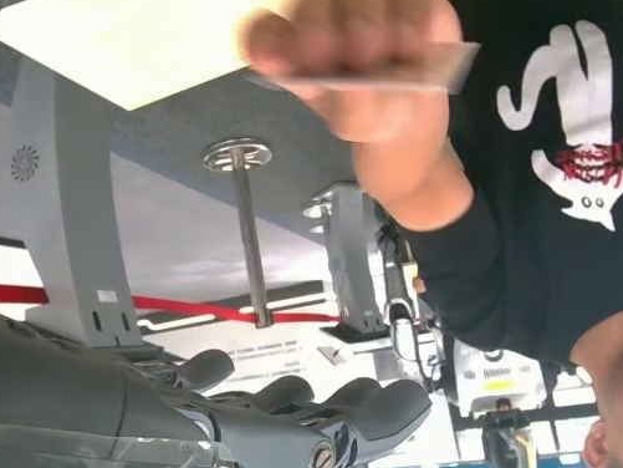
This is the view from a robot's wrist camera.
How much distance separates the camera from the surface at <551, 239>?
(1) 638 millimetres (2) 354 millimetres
1
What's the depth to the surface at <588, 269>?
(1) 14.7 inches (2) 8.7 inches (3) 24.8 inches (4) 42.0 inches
3
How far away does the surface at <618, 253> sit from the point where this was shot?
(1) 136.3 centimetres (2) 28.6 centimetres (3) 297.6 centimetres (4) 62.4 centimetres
4
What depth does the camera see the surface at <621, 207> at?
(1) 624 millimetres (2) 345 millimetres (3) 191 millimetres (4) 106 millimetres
1
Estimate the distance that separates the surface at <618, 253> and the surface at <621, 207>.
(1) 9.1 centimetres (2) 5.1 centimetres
2
